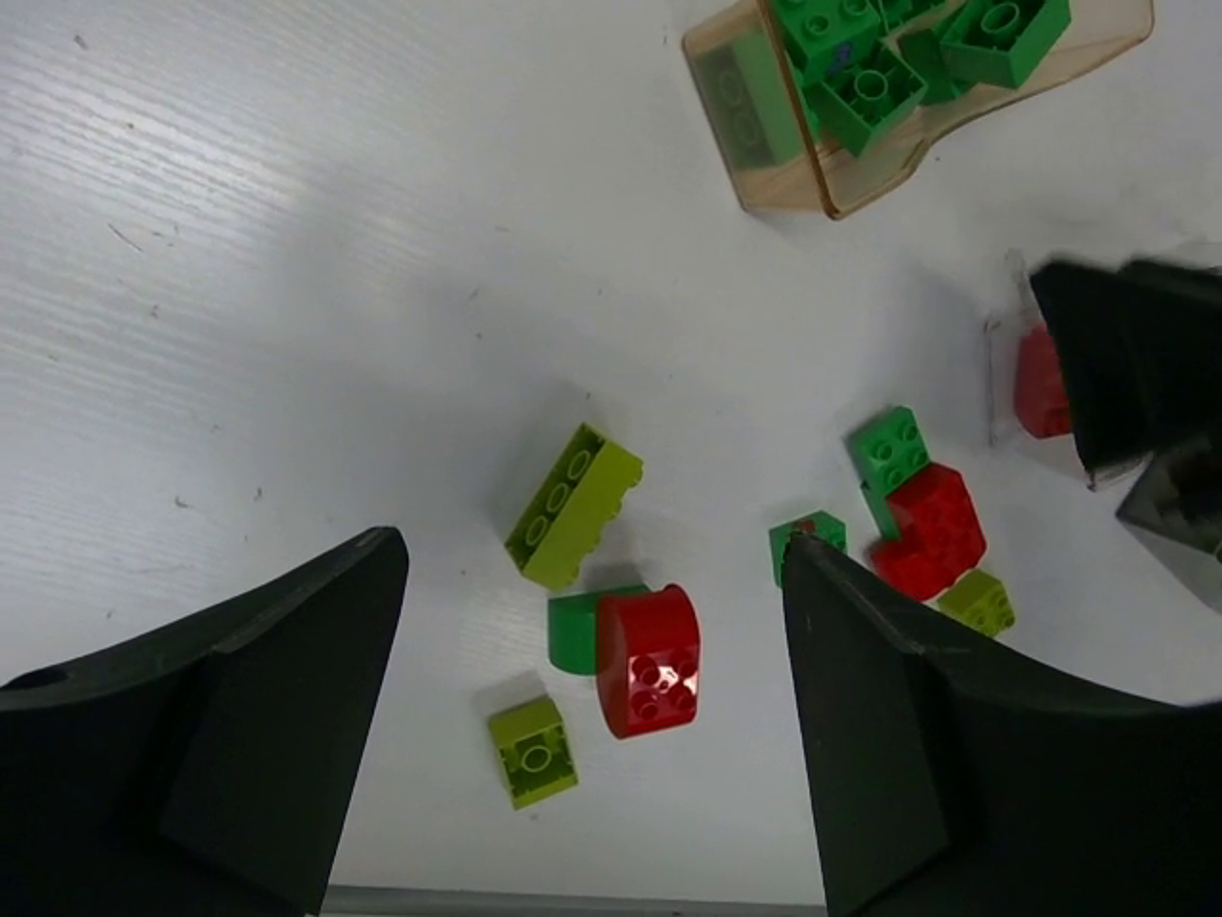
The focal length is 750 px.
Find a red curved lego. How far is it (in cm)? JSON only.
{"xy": [646, 650], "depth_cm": 29.3}
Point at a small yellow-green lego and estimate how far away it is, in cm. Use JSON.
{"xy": [527, 734], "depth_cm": 32.6}
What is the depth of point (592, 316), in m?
0.306
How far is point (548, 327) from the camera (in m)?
0.301
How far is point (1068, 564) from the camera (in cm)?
45.7
